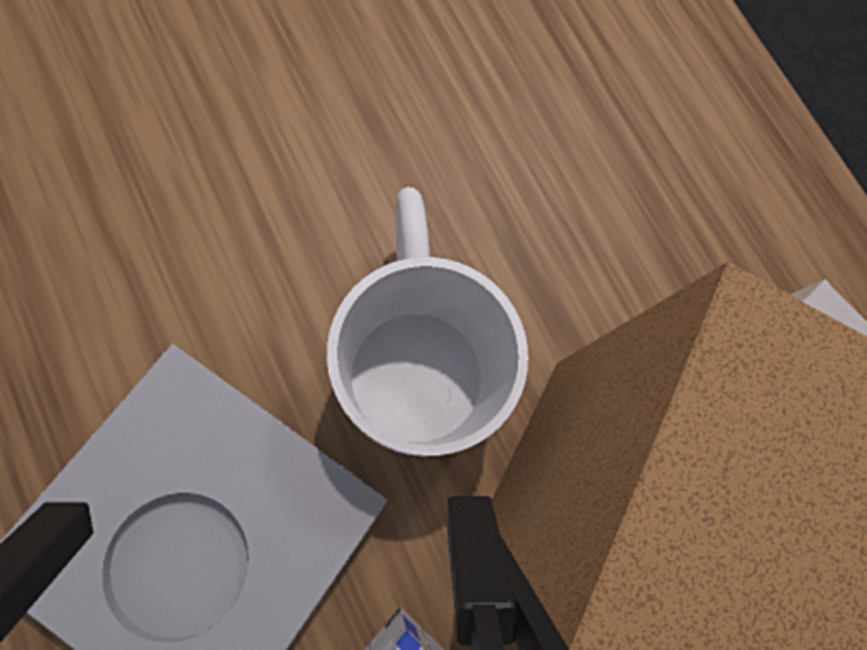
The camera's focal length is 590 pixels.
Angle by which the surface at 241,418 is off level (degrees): 0°
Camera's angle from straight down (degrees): 16°
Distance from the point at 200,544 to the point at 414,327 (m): 0.122 m
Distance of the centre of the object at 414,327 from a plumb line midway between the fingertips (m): 0.061 m
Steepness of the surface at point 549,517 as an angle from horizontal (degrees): 90°
